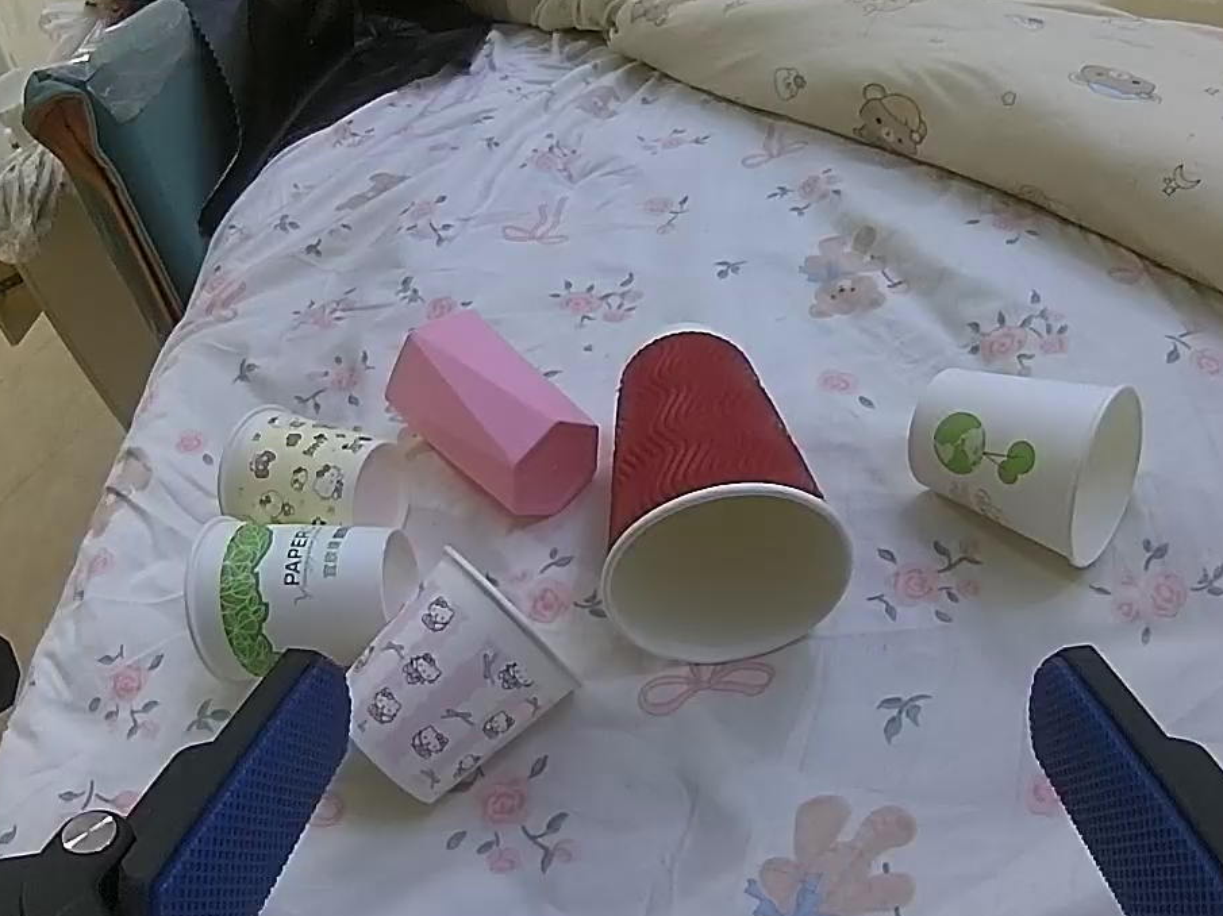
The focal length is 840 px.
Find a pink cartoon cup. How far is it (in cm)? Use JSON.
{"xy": [460, 684], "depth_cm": 25.0}
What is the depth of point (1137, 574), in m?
0.290
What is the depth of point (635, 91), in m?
0.698
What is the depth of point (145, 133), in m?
0.522
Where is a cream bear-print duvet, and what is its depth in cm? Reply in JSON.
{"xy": [1196, 62], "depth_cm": 45.9}
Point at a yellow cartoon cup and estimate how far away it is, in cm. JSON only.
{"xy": [304, 468], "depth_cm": 33.1}
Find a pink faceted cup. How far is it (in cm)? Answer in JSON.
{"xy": [493, 420], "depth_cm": 34.8}
